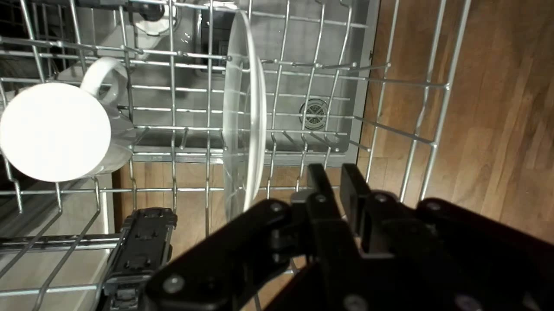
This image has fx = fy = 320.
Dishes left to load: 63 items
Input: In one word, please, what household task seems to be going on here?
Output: Dishwashing
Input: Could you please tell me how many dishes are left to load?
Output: There are 63 items left to load.
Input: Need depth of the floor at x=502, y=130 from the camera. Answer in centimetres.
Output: 118.9 centimetres
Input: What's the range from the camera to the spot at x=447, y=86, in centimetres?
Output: 27.4 centimetres
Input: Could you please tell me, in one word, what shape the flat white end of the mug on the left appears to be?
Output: Round
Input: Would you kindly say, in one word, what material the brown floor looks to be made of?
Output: Wood
